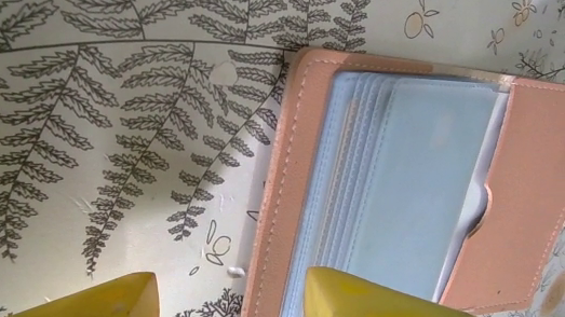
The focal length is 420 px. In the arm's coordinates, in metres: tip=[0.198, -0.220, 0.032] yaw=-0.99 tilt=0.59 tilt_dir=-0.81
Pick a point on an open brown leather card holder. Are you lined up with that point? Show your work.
Open brown leather card holder: at (269, 234)
Going straight down, the gripper lands at: (189, 247)
Gap right in the picture: about 0.022 m
Gap up in the picture: about -0.001 m
Picture right, in the arm's axes = (cos(yaw), sin(yaw)) = (cos(-0.99), sin(-0.99)) = (0.549, -0.836)
Picture up, in the arm's axes = (-sin(yaw), cos(yaw)) = (0.836, 0.549)
Move = gap right * picture right + gap up * picture up = 0.022 * (0.549, -0.836) + (-0.001) * (0.836, 0.549) = (0.011, -0.019) m
Goal = tip + move = (0.198, -0.220) + (0.011, -0.019) = (0.209, -0.239) m
Length of the move = sqrt(0.011^2 + (-0.019)^2) = 0.022 m
Lined up (within 0.02 m)? 0.022 >= 0.02, so no
